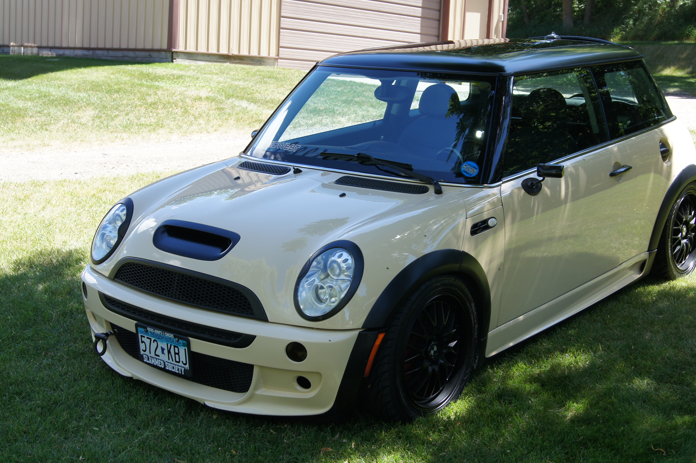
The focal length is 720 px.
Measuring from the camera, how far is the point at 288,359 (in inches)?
115

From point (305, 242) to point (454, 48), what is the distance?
1792mm

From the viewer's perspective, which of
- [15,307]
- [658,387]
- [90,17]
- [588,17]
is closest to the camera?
[658,387]

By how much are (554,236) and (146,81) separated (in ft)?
35.0

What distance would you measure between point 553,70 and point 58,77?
11.2m

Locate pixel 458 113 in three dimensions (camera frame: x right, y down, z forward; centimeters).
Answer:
(57, -60, 370)

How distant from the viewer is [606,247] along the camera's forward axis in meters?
4.27

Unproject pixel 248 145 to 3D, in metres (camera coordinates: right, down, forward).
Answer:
(-0.59, -0.52, 4.35)

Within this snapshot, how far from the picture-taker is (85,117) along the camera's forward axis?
35.6 feet

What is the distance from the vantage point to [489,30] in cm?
2059

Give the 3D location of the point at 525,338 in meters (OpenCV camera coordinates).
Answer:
(0.95, 0.57, 3.84)

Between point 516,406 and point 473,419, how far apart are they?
0.82 ft

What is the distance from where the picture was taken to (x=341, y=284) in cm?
295

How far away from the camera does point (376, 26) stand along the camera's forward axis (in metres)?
18.4

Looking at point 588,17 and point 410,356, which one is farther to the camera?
point 588,17

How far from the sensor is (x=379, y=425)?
127 inches

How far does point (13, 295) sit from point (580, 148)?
3.59 m

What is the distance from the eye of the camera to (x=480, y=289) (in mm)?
3383

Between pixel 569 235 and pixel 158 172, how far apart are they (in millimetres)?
5375

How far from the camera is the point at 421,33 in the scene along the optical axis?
1926cm

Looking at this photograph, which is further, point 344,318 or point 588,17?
point 588,17

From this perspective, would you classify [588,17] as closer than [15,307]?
No

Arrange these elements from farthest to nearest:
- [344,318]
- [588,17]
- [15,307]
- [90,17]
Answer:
[588,17]
[90,17]
[15,307]
[344,318]
